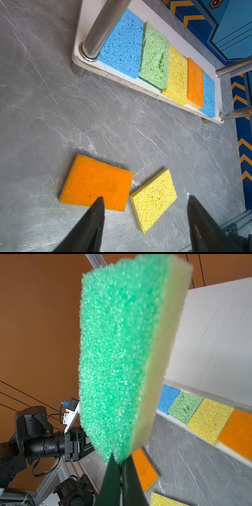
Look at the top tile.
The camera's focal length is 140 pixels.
<question>What lateral offset do the fingertips have to make up to be aligned with the orange sponge @ <96, 183>? Report lengths in cm.</question>
<answer>8.3cm to the left</answer>
<question>Would the hand remain short of the orange sponge @ <96, 183> following a 4.8cm forward move along its axis? (yes/no)</question>
<answer>yes</answer>
